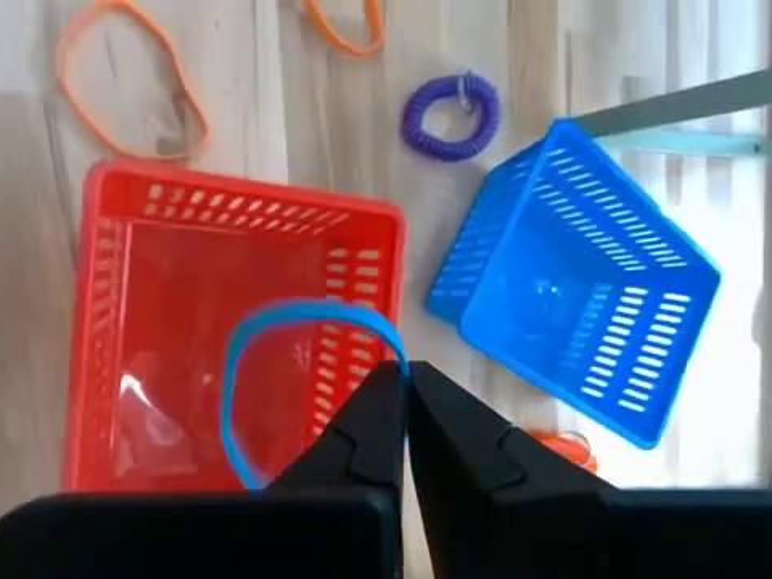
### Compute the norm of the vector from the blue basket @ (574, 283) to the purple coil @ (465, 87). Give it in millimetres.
Close to 139 mm.

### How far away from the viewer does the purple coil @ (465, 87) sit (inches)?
The purple coil @ (465, 87) sits about 11.0 in away.

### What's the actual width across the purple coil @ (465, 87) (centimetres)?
Approximately 4.2 cm.

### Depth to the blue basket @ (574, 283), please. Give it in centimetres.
Roughly 32.7 cm.

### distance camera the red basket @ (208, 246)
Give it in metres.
I'd estimate 0.229 m.

